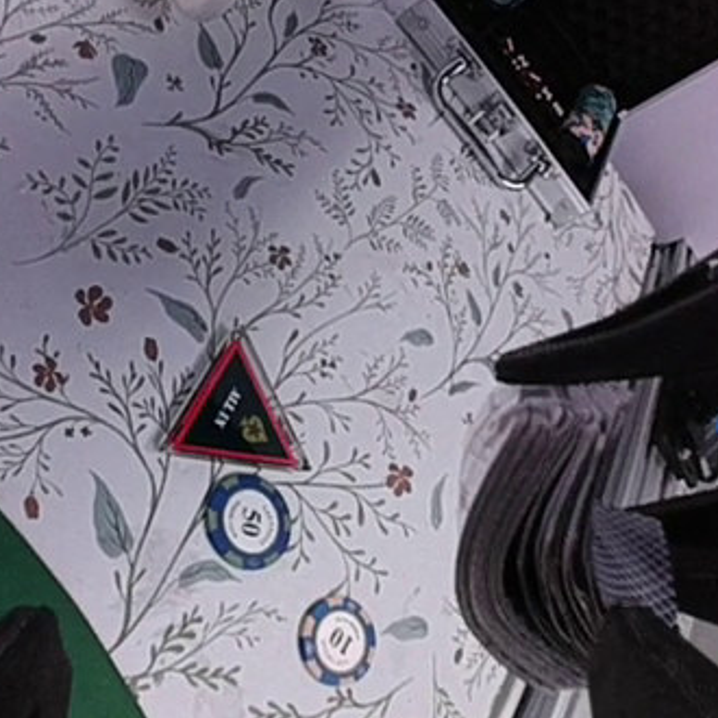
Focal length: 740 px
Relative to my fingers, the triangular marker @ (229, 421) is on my left.
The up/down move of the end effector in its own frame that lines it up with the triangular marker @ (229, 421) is 9.3 cm down.
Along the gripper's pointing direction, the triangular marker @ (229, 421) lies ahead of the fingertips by 17.9 cm.
